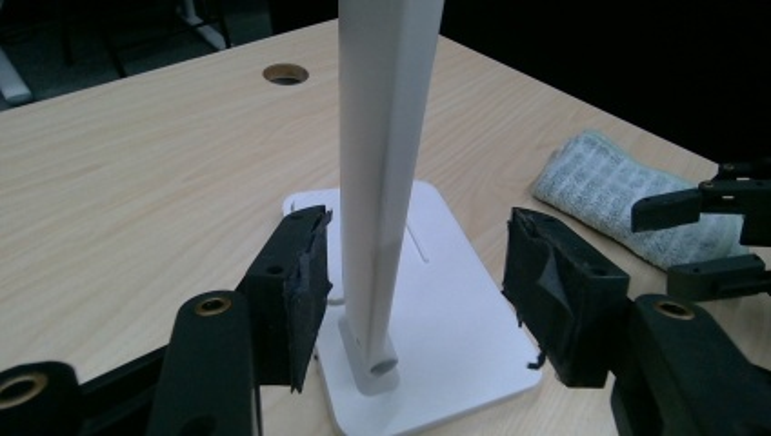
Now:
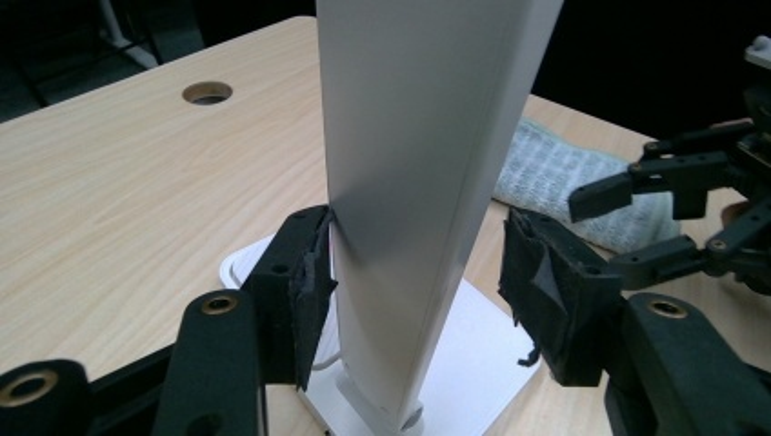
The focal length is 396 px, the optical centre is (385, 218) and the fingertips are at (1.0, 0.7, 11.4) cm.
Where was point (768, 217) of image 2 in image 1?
out of view
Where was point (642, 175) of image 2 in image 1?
[714, 194]
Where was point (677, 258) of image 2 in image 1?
[742, 275]
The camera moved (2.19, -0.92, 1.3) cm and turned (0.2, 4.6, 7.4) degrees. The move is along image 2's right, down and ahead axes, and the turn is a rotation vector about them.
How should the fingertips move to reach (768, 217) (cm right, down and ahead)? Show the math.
Match in image 1: out of view, so can't triangulate
Depth by eye ≈ 19.1 cm
Right of the camera = (x - centre x) × depth / focal length = (768 - 385) × 19.1 / 396 = 18.5 cm
Down from the camera = (y - centre y) × depth / focal length = (217 - 218) × 19.1 / 396 = 0.0 cm
Offset = (right, down, depth) - fingertips = (18.5, 0.0, 19.1) - (1.0, 0.7, 11.4) = (17.5, -0.7, 7.7) cm
Would closing now pinch that exact spot? no
